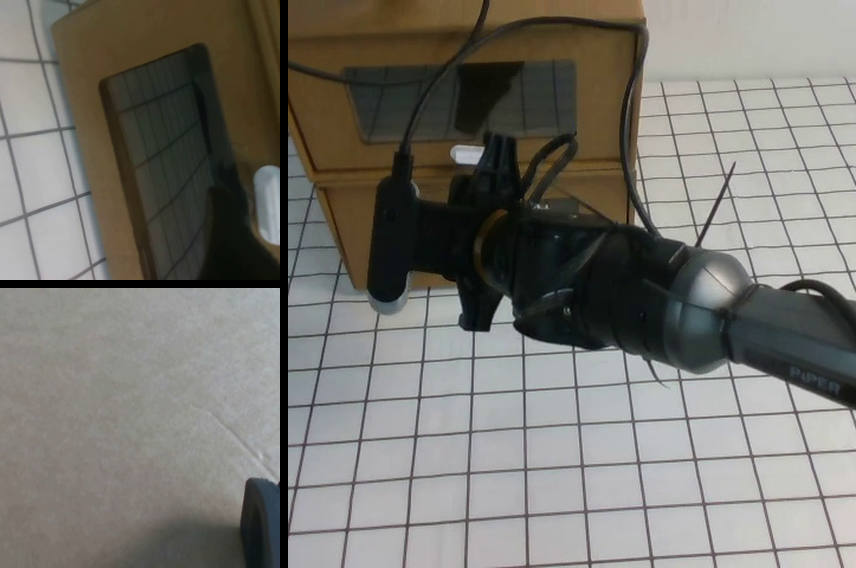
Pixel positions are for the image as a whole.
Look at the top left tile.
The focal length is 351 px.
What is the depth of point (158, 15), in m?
0.19
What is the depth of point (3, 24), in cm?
22.4
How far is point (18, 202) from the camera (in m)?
0.21
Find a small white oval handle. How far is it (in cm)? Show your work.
Location: (272, 202)
Opposite edges: (269, 164), (277, 245)
Size in the image = sqrt((277 - 269)^2 + (245 - 164)^2) = 81 px
Real size ≈ 3.9 cm
Depth = focal length * real size / size in the image = 351 * 3.9 / 81 = 16.9 cm
